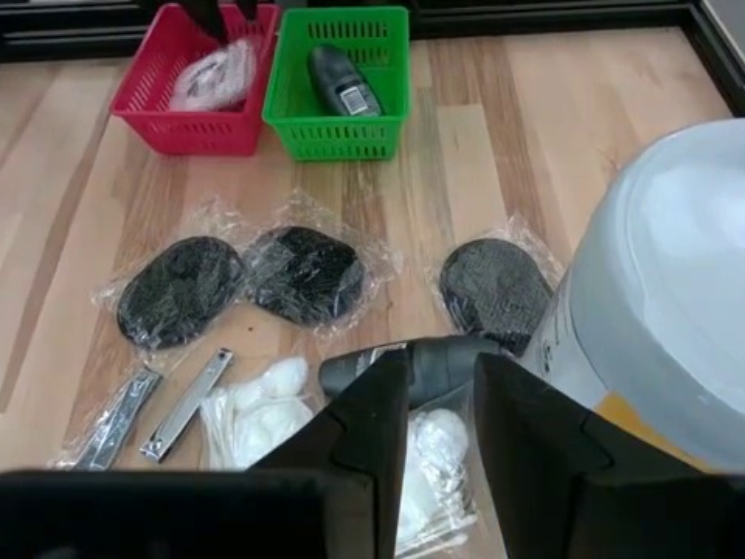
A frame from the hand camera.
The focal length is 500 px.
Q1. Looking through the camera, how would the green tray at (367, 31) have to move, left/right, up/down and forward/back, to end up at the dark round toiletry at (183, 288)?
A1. 12.7 cm left, then 23.7 cm down, then 10.2 cm back

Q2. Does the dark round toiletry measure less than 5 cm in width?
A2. No

